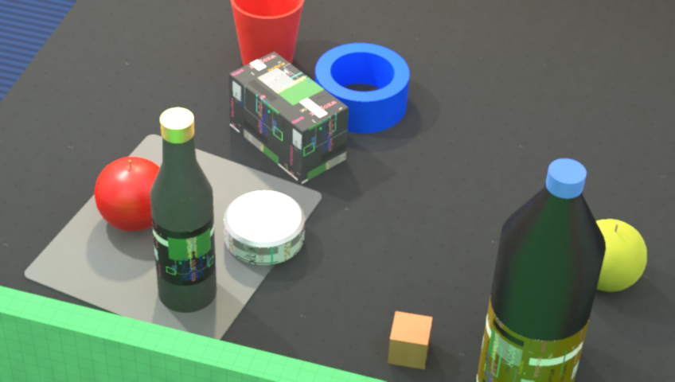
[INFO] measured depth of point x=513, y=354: 1.2 metres
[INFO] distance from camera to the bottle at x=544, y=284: 1.1 metres
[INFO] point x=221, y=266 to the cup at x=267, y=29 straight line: 0.3 metres
